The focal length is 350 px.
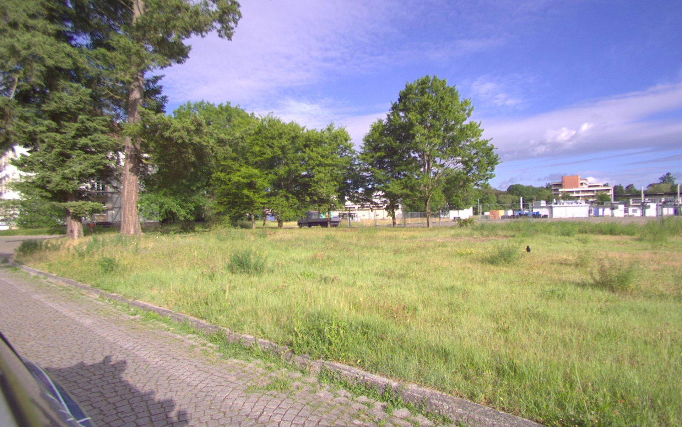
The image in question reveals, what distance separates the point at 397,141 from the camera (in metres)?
30.0

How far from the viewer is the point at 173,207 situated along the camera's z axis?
2122cm

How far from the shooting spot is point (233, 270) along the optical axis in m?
8.26

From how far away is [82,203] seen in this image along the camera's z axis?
19.0 metres

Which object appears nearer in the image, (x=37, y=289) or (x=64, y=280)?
(x=37, y=289)

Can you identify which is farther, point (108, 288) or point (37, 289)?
point (37, 289)

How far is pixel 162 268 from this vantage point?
8.68 meters

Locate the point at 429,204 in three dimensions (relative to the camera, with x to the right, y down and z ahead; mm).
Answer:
(7322, -592, 27681)

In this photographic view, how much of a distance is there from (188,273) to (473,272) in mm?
6828

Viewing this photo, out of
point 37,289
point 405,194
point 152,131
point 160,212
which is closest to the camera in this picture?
point 37,289

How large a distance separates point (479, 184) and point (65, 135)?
26.5 m

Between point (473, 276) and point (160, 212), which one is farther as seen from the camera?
point (160, 212)

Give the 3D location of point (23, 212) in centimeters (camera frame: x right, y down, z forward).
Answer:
(-3521, 5, 3995)

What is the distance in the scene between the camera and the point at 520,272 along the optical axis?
332 inches

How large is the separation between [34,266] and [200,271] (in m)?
7.60

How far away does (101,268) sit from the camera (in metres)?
9.85

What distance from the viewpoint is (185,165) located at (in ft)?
75.0

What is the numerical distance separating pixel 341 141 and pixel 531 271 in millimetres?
25884

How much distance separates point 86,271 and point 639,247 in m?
18.3

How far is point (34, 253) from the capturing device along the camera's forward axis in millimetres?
14092

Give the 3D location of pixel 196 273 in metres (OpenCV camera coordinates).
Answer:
(-3.40, 1.45, 8.66)

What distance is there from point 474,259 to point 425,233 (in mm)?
12728

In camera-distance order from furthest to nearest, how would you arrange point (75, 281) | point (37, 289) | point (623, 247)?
point (623, 247) > point (75, 281) > point (37, 289)
